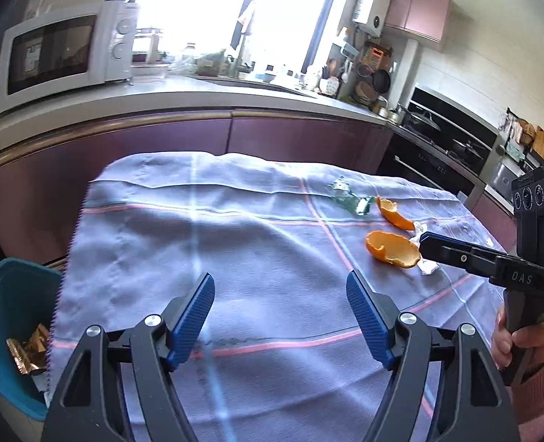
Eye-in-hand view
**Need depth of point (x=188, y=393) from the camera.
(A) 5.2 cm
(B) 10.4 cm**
(B) 10.4 cm

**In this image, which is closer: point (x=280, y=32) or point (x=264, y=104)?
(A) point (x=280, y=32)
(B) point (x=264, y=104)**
(B) point (x=264, y=104)

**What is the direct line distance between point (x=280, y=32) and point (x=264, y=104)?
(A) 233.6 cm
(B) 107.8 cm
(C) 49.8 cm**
(B) 107.8 cm

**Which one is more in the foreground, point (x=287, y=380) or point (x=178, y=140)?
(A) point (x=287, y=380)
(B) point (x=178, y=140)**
(A) point (x=287, y=380)

